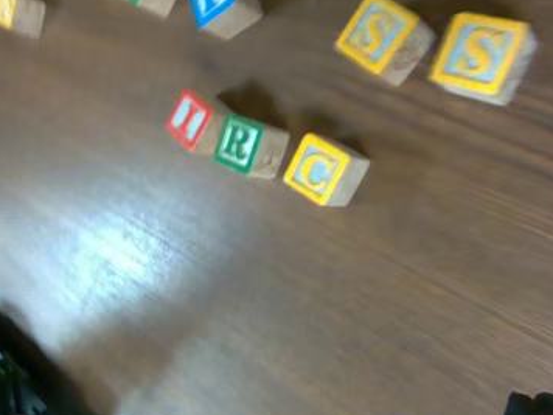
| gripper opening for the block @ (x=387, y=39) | 40 mm |
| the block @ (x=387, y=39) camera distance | 245 mm |
